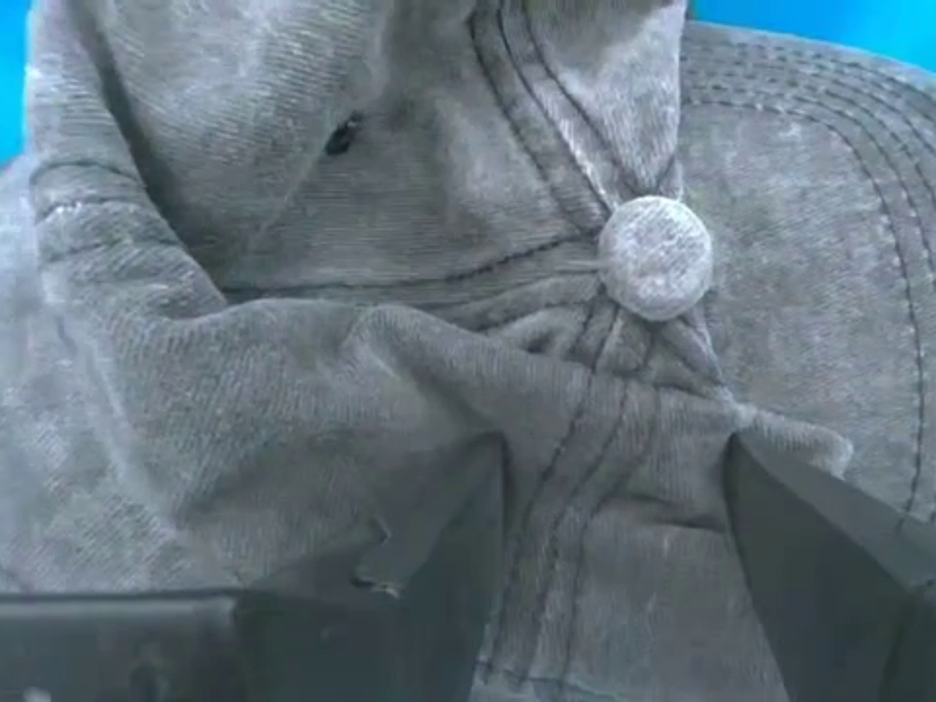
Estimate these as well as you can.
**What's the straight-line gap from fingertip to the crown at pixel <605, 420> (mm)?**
About 14 millimeters from the crown at pixel <605, 420>.

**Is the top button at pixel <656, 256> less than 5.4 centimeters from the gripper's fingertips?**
Yes

